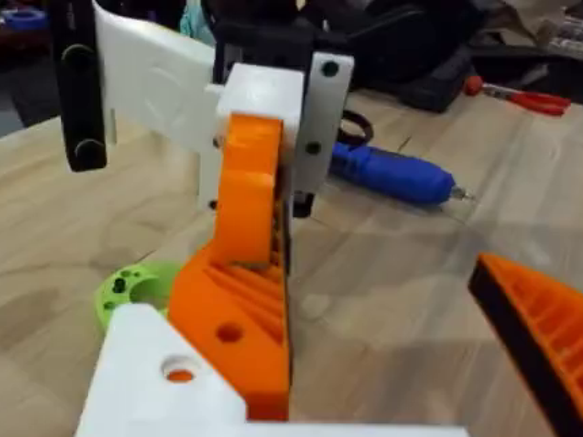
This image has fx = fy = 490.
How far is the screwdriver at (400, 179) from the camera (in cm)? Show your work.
Physical size ≈ 4.4 cm
Edge pixels: (397, 196), (406, 157)
Size in pixels = √((406 − 397)² + (196 − 157)²) = 40 px
Distance from the camera = focal length × physical size ÷ size in pixels = 490 × 4.4 ÷ 40 = 53.9 cm
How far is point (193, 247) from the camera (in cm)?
47.3
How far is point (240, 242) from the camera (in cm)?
16.3
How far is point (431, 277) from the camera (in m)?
0.452
